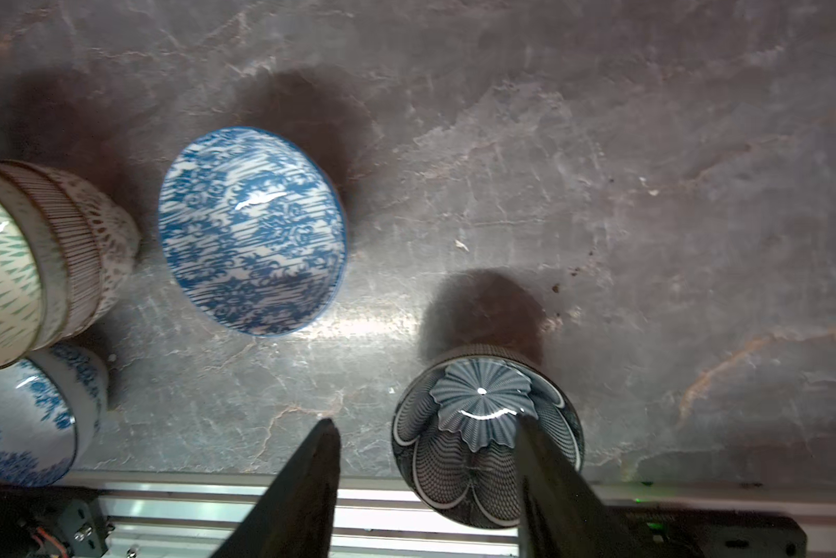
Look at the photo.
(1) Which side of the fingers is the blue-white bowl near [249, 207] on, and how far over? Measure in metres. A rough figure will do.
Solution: 0.12 m left
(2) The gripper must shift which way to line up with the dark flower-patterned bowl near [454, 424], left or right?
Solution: right
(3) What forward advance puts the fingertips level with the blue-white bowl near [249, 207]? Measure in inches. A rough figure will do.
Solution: 7 in
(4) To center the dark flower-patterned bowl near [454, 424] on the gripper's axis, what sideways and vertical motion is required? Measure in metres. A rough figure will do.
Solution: 0.02 m right, then 0.14 m down
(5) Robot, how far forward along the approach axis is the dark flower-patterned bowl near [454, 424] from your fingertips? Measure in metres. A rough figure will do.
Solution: 0.11 m
